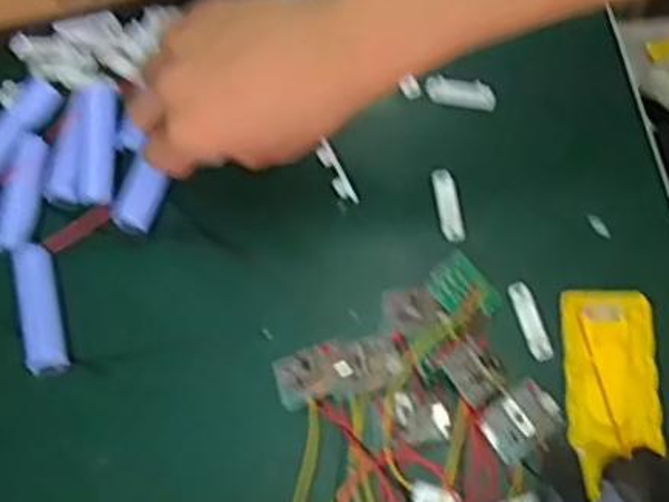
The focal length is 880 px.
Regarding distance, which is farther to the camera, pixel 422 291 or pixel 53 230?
pixel 53 230

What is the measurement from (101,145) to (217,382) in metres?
0.15

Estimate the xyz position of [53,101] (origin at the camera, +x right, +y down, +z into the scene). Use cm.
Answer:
(-16.1, -8.7, 52.6)

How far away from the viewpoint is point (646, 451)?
1.268 feet

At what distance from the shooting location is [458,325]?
441mm

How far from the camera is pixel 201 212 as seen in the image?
1.642 feet

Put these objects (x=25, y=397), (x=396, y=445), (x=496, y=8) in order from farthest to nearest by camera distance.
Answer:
(x=25, y=397), (x=396, y=445), (x=496, y=8)

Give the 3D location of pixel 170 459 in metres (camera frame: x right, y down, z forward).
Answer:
(-0.080, 0.103, 0.455)

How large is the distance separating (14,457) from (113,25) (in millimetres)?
255

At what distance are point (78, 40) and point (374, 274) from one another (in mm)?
237

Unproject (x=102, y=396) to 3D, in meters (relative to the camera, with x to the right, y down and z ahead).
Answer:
(-0.117, 0.074, 0.472)

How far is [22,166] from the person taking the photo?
0.51 m

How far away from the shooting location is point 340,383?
445 millimetres

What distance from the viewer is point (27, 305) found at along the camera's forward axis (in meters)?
0.48

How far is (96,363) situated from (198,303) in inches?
2.34

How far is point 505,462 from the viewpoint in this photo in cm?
41.9

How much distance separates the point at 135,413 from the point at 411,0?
249 mm

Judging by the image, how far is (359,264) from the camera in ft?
1.57

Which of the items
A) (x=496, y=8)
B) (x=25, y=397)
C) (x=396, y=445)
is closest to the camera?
(x=496, y=8)

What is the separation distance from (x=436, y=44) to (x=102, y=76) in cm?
24.0

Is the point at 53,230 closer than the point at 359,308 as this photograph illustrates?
No

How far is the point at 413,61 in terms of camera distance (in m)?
0.39
